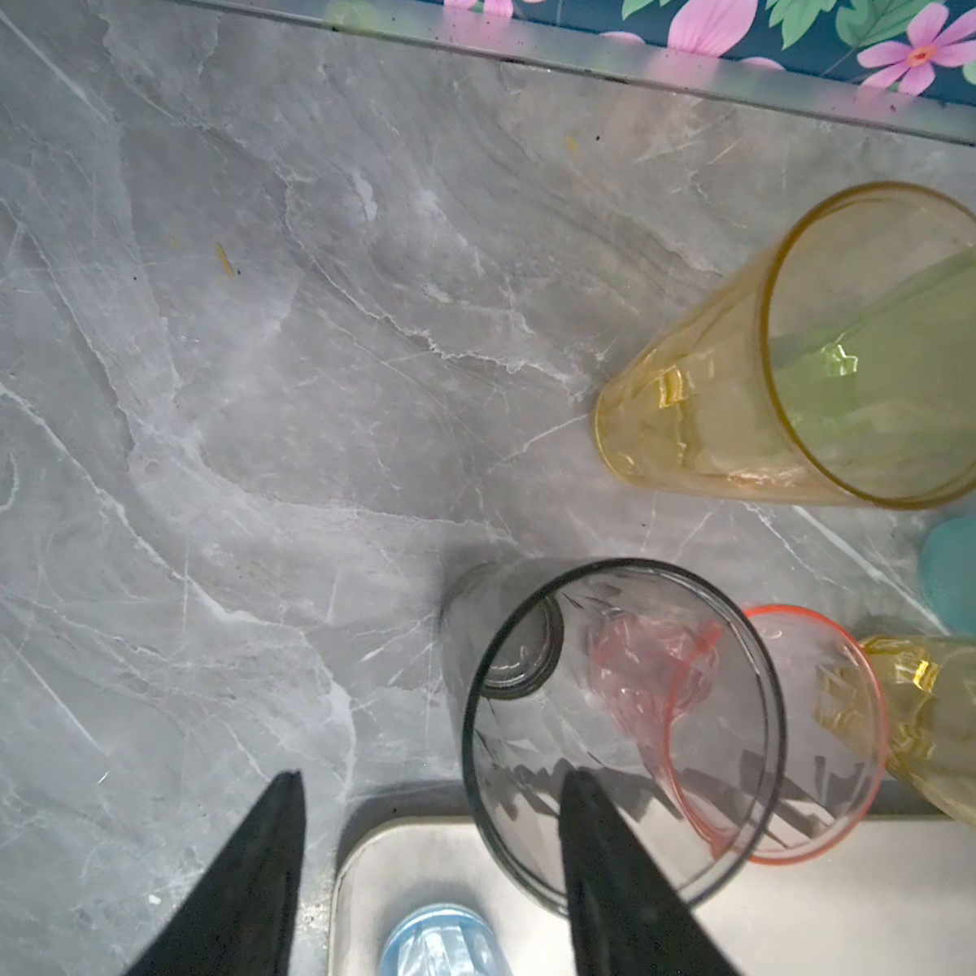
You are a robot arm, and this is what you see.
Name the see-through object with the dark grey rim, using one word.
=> Cup
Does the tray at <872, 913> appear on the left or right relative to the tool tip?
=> My answer: right.
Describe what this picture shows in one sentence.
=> Several see-through coloured cups are on a grey marble-patterned surface, with a pale tray at the bottom, a floral pattern along the top edge and dark gripper fingers in the foreground.
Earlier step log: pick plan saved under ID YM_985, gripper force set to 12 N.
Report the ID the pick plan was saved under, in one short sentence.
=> The pick plan was saved under ID YM_985.
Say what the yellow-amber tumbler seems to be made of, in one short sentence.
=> It seems to be made of clear tinted plastic.
